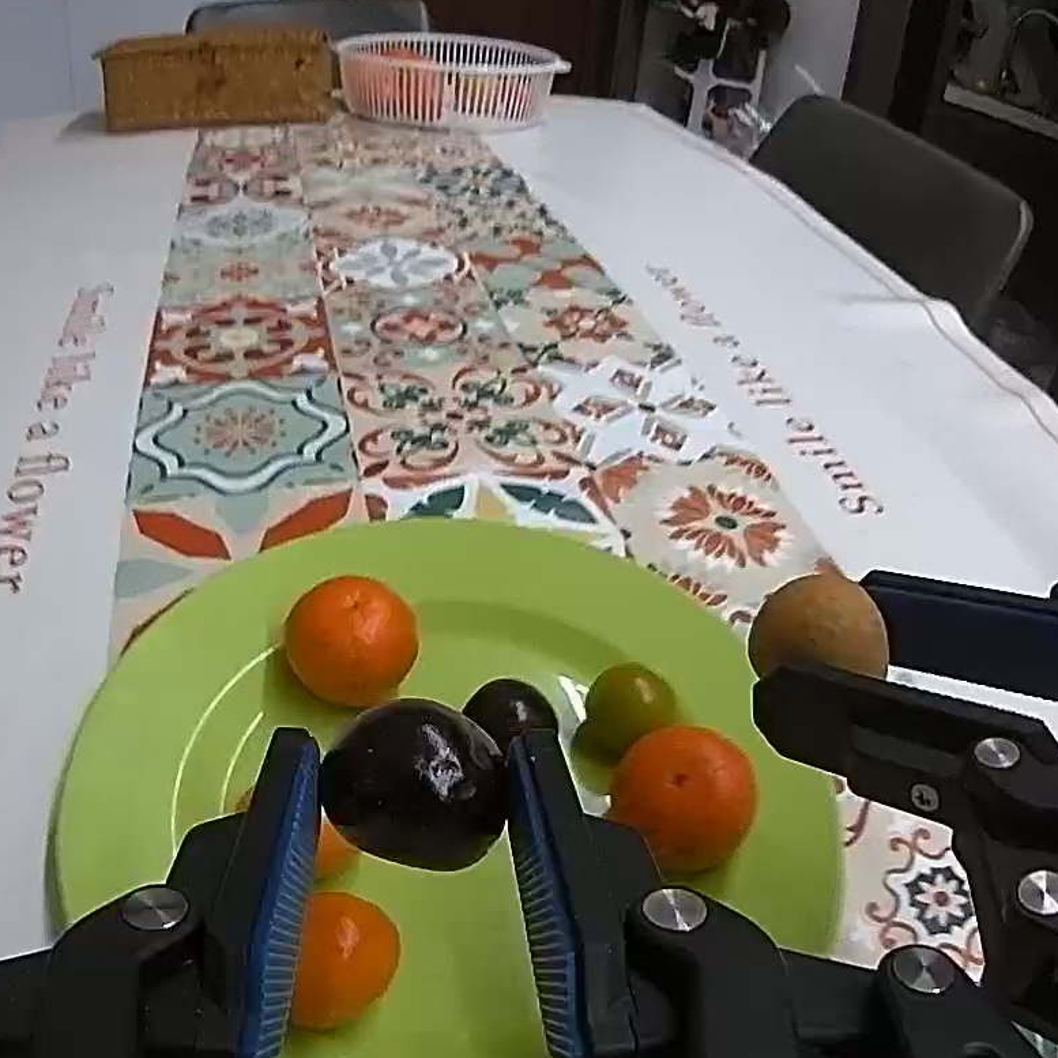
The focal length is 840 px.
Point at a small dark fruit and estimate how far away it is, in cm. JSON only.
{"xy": [410, 784], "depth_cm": 11.0}
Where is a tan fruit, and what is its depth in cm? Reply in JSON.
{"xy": [819, 620], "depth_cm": 13.1}
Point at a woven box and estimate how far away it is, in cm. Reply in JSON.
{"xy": [252, 72], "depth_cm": 78.7}
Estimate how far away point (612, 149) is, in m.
0.815
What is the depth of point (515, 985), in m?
0.191
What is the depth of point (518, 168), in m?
0.721
